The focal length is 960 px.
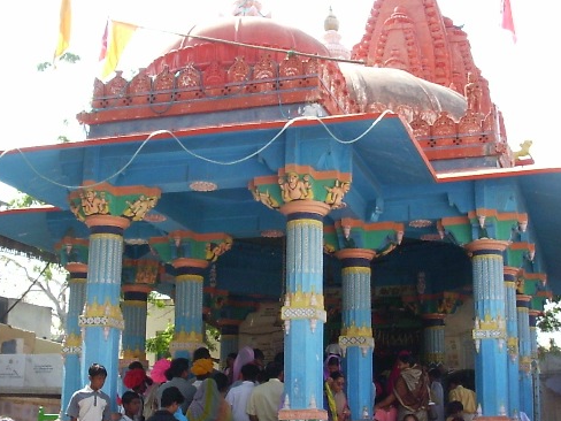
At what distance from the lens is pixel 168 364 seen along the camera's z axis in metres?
12.3

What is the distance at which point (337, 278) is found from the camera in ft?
57.6

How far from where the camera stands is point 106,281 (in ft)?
35.9

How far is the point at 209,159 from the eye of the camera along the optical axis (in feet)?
35.5

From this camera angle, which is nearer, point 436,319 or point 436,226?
point 436,226

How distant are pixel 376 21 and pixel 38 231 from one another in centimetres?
817

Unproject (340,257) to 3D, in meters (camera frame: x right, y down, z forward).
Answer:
(0.82, 0.64, 13.11)

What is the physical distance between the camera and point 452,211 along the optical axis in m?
12.9

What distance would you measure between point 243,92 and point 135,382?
3766 mm

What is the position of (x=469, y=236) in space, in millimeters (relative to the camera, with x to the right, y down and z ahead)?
(2538, 346, 12837)

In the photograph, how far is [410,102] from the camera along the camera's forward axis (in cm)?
1432

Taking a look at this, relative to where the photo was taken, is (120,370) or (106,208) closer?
(106,208)

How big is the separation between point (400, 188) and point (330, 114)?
2485 mm

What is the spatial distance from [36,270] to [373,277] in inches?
637

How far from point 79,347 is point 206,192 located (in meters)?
2.76

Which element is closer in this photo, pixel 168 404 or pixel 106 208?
pixel 168 404

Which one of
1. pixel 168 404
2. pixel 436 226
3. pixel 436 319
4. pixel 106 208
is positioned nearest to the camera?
pixel 168 404

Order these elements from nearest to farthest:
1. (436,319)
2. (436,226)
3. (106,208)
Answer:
(106,208)
(436,226)
(436,319)

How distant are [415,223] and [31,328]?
20773 millimetres

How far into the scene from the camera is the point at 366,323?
12786 mm

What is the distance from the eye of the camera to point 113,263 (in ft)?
36.2

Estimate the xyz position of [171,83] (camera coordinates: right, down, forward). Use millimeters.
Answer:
(-1244, -1456, 11118)

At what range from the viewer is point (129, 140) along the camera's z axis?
10540 millimetres
